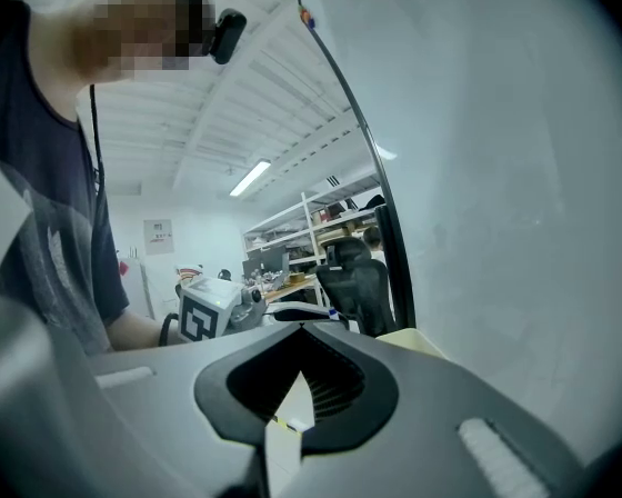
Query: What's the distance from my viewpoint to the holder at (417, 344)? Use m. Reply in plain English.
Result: From the viewpoint of this photo, the holder at (417, 344) is 0.17 metres away.
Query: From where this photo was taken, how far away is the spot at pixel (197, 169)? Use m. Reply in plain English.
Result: The spot at pixel (197, 169) sits 2.22 metres from the camera.
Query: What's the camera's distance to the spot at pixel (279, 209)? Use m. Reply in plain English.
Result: From where the picture was taken, the spot at pixel (279, 209) is about 3.91 metres away.
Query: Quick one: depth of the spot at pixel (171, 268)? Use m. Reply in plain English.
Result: The camera is separated from the spot at pixel (171, 268) by 2.16 metres.
